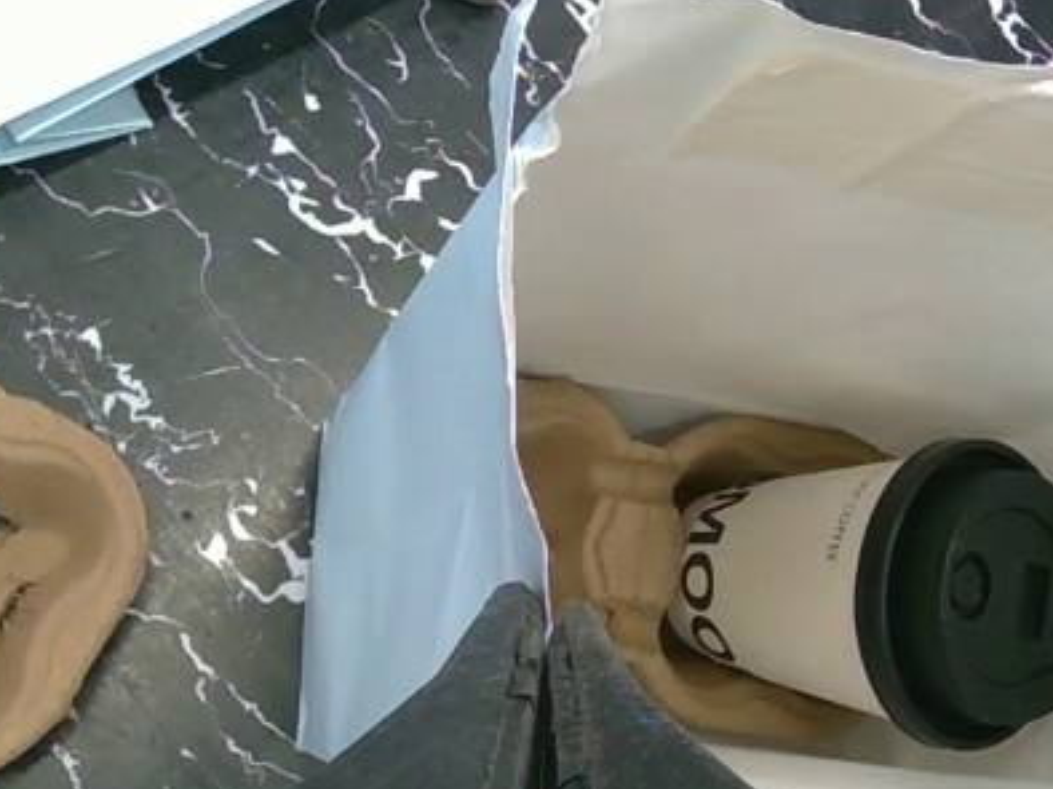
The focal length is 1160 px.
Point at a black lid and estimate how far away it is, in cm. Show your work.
Position in the image: (979, 557)
Edge pixels: (980, 442), (980, 747)
Size in pixels = 747 − 442 = 305 px
Actual size ≈ 8.5 cm
Distance from the camera = focal length × actual size / size in pixels = 1160 × 8.5 / 305 = 32.3 cm
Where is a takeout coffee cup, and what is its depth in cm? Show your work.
Position in the image: (893, 587)
Edge pixels: (842, 704), (945, 443)
Size in pixels = √((945 − 842)² + (704 − 443)²) = 281 px
Actual size ≈ 7.8 cm
Distance from the camera = focal length × actual size / size in pixels = 1160 × 7.8 / 281 = 32.2 cm
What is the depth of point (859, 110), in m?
0.19
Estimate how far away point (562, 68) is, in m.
0.46
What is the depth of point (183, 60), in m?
0.41
